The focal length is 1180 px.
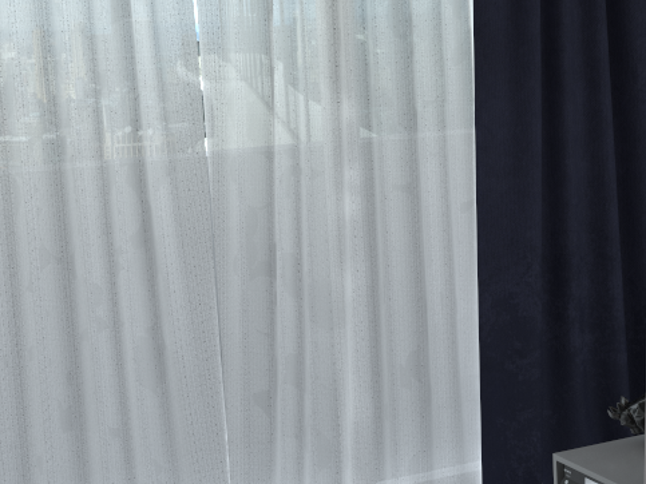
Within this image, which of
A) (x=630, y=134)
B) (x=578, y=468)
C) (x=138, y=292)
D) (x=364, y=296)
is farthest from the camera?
(x=630, y=134)

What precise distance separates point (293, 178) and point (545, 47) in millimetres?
1005

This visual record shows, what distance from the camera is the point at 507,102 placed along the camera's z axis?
386 cm

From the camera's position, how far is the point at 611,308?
406 cm

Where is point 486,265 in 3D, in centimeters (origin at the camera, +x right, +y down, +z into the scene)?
(54, 8, 389)

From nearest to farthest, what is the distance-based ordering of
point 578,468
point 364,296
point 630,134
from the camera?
1. point 578,468
2. point 364,296
3. point 630,134

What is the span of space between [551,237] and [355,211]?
75 centimetres

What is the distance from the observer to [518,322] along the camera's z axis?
3.95 meters

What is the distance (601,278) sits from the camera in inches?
160

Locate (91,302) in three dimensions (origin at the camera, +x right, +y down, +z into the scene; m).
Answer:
(-0.67, 0.18, 3.42)

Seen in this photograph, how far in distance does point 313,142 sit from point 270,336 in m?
0.61

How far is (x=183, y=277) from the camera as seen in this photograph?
3.48 m

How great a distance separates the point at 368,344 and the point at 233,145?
2.54 feet

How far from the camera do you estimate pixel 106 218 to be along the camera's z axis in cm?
336

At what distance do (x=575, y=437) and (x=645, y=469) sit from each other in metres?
1.40

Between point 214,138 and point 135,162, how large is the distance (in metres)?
0.26

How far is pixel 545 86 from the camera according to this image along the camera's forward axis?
3.95 m

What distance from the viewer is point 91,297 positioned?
11.2 ft

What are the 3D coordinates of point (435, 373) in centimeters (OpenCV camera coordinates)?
(37, 43, 391)

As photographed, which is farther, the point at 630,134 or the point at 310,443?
the point at 630,134

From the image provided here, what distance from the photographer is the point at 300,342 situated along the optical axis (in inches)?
144

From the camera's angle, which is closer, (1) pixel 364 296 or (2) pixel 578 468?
(2) pixel 578 468
